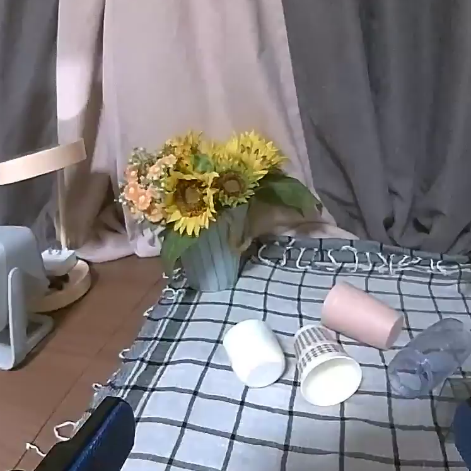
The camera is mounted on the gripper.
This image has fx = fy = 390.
Question: A point one quarter of the way from the patterned paper cup at [326, 365] toward the sunflower vase lies on which side of the patterned paper cup at [326, 365], right or left?
A: left
B: right
Answer: A: left

Question: Should a centred tool travel towards or away from the left side of the frame to grab the patterned paper cup at [326, 365]?
A: towards
B: away from
Answer: B: away from

Question: If the sunflower vase and the lamp were packed into a tray keeping their left-to-right order from the photo, which end would the lamp go in, right or left?
A: right
B: left
Answer: B: left

Question: If a cord tied at the lens exactly reached the lamp, would it be too short for the patterned paper cup at [326, 365]?
A: yes
B: no
Answer: B: no

Question: Pushing the lamp from its right side in the image, would it travel toward the middle or the edge of the photo?
A: the middle
B: the edge
Answer: B: the edge

Question: Which side of the pink cup at [360, 314] needs a block so the white cup at [256, 355] can't slide sideways into it, left or right, from the camera's view?
A: right
B: left
Answer: B: left

